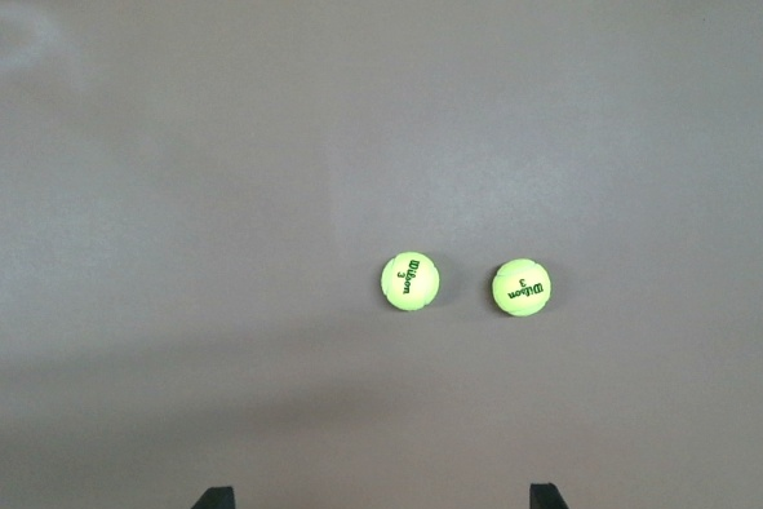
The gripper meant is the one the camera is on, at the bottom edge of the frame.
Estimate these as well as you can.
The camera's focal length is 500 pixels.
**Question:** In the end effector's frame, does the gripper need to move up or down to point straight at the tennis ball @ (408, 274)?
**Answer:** Up

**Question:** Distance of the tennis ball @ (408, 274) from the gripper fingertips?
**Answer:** Approximately 16.4 in

